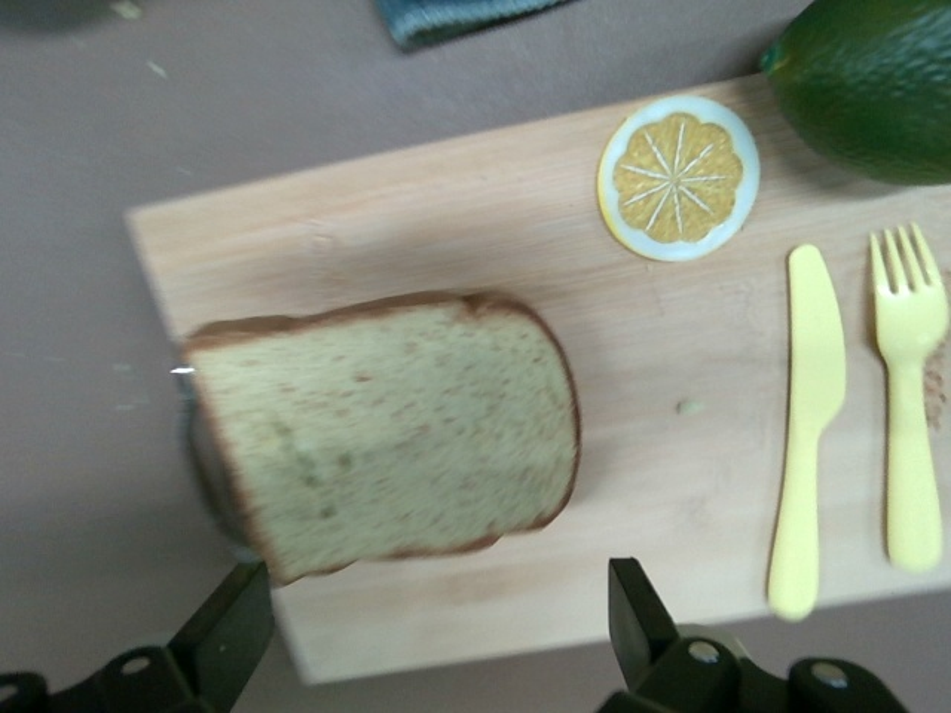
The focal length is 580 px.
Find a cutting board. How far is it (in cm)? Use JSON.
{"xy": [675, 348], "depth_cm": 23.4}
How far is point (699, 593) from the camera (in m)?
0.272
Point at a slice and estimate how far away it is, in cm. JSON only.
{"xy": [404, 427], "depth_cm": 23.1}
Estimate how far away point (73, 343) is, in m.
0.242
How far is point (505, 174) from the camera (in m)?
0.213
